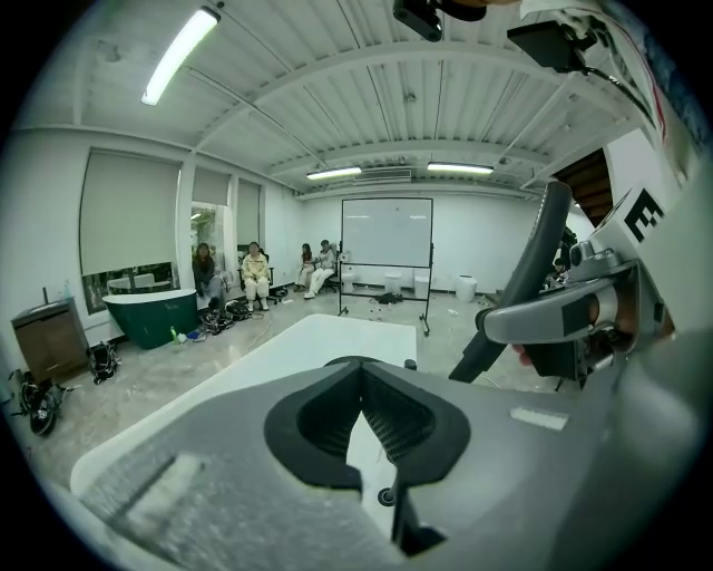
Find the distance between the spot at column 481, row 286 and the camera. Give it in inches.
136.5
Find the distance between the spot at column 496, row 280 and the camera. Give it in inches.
131.3
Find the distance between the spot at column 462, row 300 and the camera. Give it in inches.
125.5
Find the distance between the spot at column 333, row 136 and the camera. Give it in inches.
84.2
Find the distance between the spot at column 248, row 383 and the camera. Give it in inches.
23.7
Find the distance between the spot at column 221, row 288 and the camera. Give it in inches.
87.7
